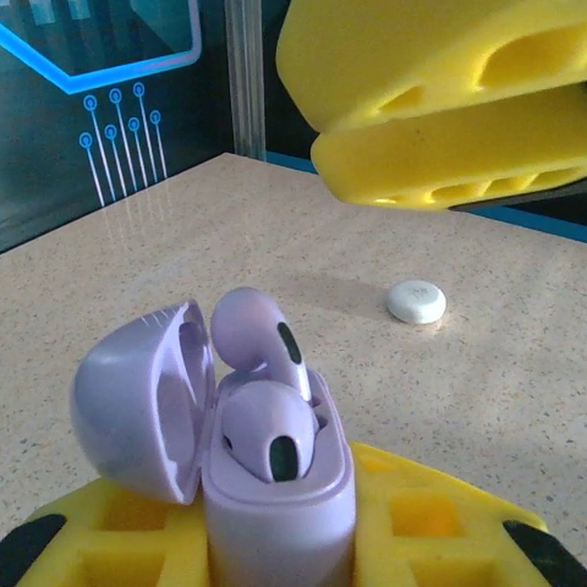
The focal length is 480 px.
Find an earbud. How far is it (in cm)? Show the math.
Pixel: (269, 424)
Endpoints: (260, 477), (277, 382)
Span in pixels = sqrt((277 - 260)^2 + (477 - 382)^2) = 97 px
Real span ≈ 1.2 cm
Distance = focal length * real span / span in pixels = 480 * 1.2 / 97 = 5.9 cm
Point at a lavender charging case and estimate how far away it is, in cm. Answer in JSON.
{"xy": [147, 400], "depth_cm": 5.6}
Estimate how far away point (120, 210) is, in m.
0.604
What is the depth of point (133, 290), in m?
0.460
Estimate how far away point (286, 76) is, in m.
0.069
